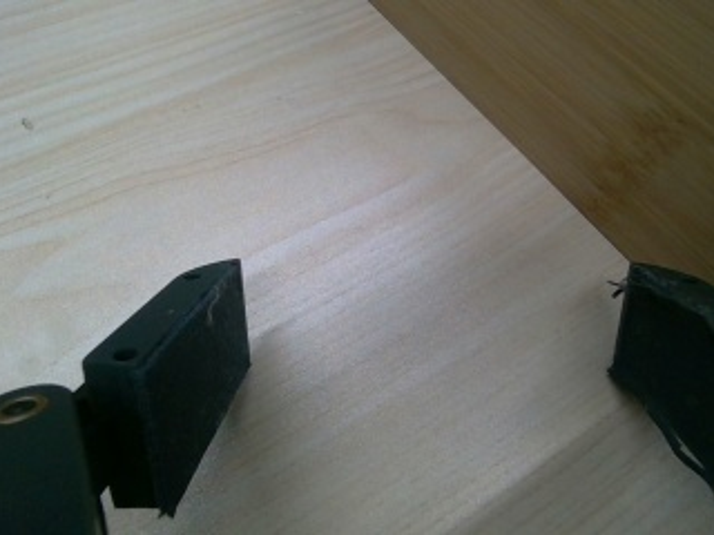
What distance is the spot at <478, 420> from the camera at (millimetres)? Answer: From where the picture was taken, the spot at <478, 420> is about 94 mm away.
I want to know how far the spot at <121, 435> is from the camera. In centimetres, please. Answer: In this image, the depth of the spot at <121, 435> is roughly 6.5 cm.
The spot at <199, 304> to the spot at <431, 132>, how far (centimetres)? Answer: A straight line from the spot at <199, 304> to the spot at <431, 132> would be 8.2 cm long.
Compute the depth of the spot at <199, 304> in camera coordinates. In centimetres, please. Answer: Measured from the camera, the spot at <199, 304> is 7.7 cm away.
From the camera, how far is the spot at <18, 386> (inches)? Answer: The spot at <18, 386> has a depth from the camera of 4.1 in.
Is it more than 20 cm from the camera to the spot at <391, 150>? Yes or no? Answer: no
